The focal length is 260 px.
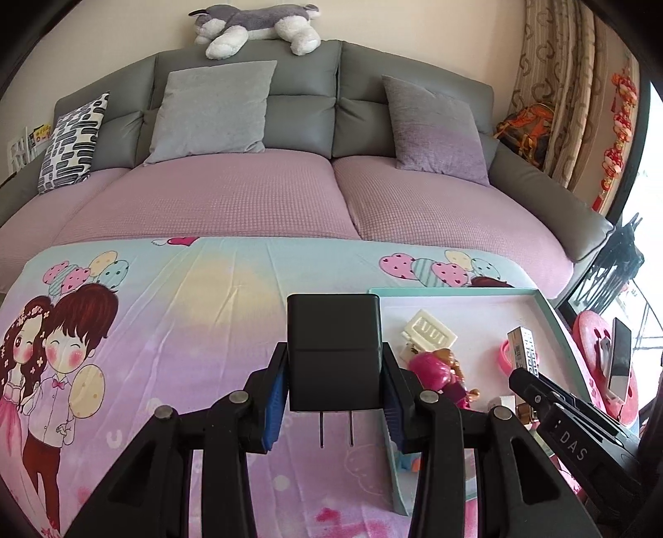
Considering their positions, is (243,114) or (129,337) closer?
(129,337)

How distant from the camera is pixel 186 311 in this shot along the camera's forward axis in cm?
25.6

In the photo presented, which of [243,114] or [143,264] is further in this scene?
[243,114]

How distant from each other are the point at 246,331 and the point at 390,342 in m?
0.151

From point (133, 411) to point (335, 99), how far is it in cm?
105.0

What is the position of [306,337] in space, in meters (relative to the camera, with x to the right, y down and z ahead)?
(-0.010, 0.022, 0.102)

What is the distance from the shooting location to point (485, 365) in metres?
0.245

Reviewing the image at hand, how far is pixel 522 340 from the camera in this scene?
0.158 m

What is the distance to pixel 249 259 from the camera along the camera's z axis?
0.330 m

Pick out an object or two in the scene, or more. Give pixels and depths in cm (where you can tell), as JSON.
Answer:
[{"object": "plush husky", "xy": [252, 25]}, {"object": "teal-rimmed tray", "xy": [456, 290], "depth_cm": 29.0}, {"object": "black plug adapter", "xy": [333, 352], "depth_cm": 10.0}]

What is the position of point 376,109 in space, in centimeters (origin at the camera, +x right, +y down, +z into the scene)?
(16.7, -64.6, 76.4)

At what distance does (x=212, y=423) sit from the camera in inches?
2.47

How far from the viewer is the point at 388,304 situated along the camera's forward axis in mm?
291

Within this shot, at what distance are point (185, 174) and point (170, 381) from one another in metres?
0.539

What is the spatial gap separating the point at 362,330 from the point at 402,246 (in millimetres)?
329

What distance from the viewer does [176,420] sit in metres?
0.064

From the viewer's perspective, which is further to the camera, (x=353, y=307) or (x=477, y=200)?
(x=477, y=200)

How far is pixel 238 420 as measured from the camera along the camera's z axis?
68 millimetres
